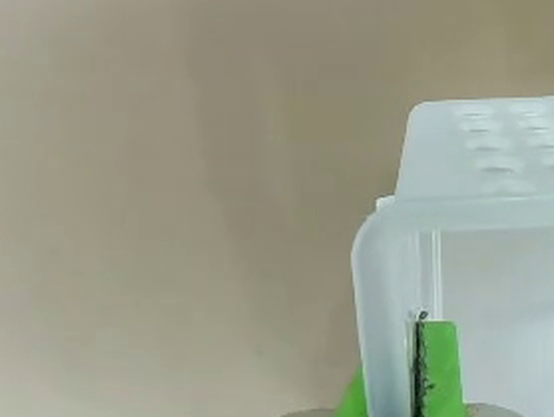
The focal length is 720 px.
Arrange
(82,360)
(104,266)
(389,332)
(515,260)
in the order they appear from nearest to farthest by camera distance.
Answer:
(389,332) < (515,260) < (104,266) < (82,360)

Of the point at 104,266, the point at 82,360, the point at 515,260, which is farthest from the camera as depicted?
the point at 82,360

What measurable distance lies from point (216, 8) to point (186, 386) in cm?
14.0

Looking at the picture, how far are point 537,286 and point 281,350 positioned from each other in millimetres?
90

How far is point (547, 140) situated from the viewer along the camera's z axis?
132 millimetres

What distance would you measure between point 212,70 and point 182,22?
0.052 ft

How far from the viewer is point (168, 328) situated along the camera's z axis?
250 millimetres

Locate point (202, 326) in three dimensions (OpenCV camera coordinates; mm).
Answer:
(-26, 40, 246)

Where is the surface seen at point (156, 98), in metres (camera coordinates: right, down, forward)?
(-0.036, -0.032, 0.209)

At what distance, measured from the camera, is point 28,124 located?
8.78 inches

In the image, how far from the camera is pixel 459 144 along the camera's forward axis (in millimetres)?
138

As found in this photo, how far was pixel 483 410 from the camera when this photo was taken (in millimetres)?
120

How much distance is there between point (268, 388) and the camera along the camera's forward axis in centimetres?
25.4

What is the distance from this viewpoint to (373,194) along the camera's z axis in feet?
0.679

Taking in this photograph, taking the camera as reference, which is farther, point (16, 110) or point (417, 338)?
point (16, 110)

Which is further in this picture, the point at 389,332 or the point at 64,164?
the point at 64,164

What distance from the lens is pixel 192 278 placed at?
0.778 feet

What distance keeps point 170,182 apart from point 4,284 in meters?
0.089

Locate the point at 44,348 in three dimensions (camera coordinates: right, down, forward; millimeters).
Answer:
(-92, 55, 272)

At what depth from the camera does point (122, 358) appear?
26.4 centimetres

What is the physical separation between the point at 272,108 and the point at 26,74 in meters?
0.079

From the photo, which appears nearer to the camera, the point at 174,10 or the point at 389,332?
the point at 389,332

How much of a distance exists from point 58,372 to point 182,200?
10.5cm
